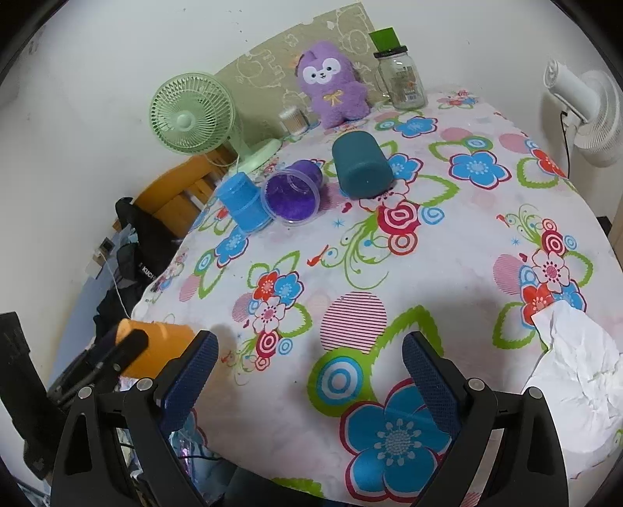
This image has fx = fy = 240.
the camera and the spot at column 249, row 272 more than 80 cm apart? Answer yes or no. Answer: No
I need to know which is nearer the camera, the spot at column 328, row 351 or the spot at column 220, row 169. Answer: The spot at column 328, row 351
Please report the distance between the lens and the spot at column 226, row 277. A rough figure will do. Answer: 33 cm
